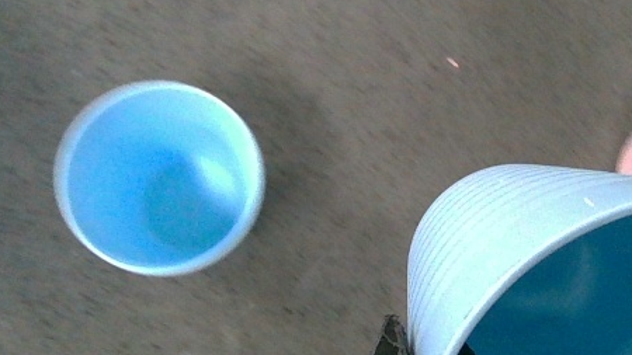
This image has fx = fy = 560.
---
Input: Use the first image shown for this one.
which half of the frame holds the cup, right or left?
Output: left
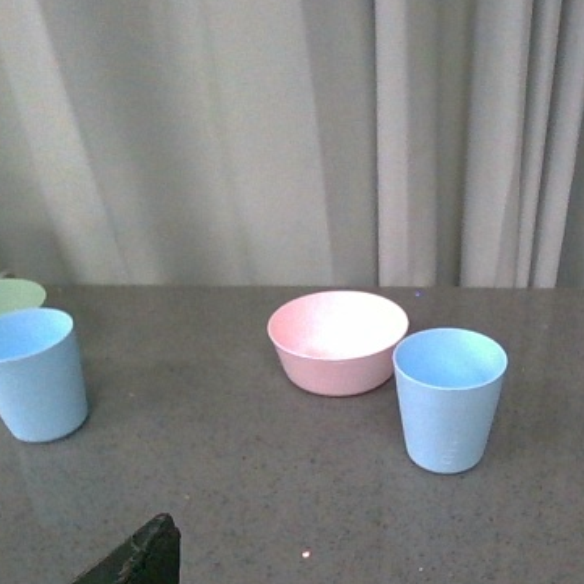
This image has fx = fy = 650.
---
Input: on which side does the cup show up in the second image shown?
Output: right
